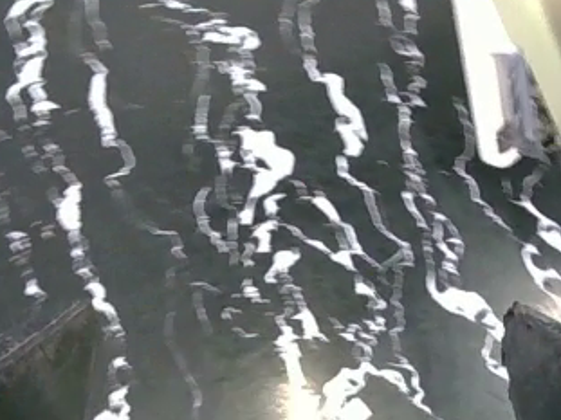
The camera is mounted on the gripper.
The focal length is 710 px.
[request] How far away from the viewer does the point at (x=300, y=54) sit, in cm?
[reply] 42.9 cm
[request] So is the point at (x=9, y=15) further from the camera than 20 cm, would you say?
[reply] yes
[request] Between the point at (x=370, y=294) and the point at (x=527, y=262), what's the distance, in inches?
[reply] 3.5 in
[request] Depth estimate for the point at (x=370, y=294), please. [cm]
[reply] 39.8 cm
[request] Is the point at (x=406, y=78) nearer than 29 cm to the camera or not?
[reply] no
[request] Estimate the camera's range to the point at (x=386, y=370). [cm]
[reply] 39.0 cm
